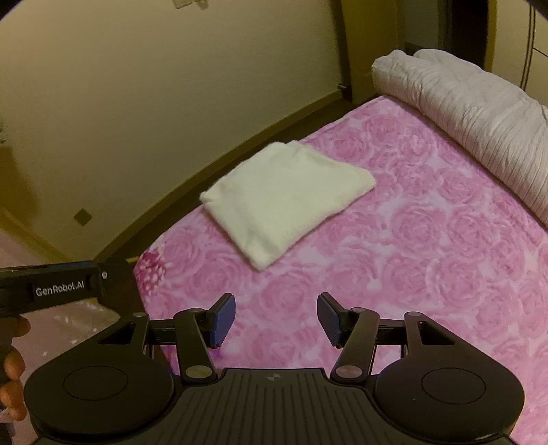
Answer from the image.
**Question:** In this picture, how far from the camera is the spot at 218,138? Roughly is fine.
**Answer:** approx. 140 centimetres

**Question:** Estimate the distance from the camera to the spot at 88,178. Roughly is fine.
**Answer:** approx. 103 centimetres

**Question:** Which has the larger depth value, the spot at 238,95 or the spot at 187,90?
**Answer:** the spot at 238,95

